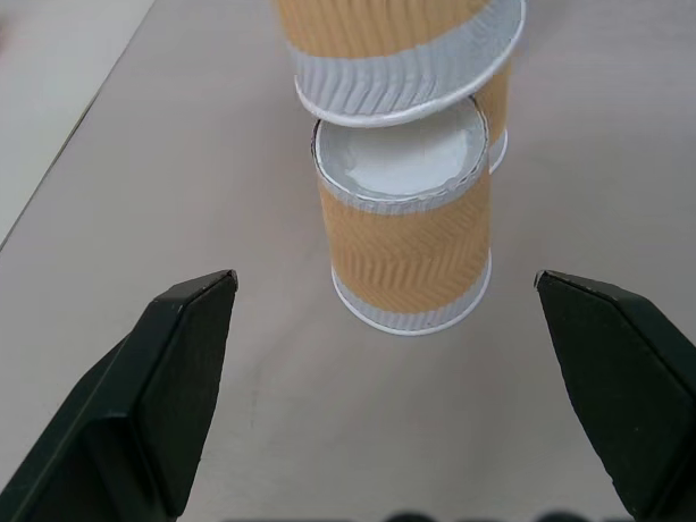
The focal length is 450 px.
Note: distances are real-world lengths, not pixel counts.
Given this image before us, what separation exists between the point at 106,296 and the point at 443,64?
0.668 ft

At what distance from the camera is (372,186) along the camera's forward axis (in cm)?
13.7

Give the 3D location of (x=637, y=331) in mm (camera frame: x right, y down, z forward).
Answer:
(45, 11, 70)

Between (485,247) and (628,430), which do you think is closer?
(628,430)

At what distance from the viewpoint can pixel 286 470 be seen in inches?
6.97

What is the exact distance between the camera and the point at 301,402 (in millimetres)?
189

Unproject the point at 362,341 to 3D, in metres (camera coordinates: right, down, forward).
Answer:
(0.006, 0.035, 0.196)

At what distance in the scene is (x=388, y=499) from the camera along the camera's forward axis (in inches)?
6.46

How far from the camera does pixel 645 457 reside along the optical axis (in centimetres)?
6.8

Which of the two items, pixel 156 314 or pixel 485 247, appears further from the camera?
pixel 485 247

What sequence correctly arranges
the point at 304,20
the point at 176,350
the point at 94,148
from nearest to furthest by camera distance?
1. the point at 176,350
2. the point at 304,20
3. the point at 94,148

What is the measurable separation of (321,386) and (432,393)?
0.046 metres

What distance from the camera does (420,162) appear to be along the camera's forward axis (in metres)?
0.136

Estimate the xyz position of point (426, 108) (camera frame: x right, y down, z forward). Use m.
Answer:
(0.020, -0.039, 0.115)

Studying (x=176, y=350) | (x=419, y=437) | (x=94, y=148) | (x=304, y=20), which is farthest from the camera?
(x=94, y=148)

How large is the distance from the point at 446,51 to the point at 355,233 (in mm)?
63

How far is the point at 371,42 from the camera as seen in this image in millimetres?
105

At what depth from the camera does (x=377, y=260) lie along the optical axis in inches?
6.18

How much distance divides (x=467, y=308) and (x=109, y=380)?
6.06 inches

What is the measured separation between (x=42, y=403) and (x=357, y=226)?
0.588ft

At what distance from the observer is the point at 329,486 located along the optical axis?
17.1cm

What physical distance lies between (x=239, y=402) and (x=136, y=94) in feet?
0.746

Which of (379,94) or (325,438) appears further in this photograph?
(325,438)
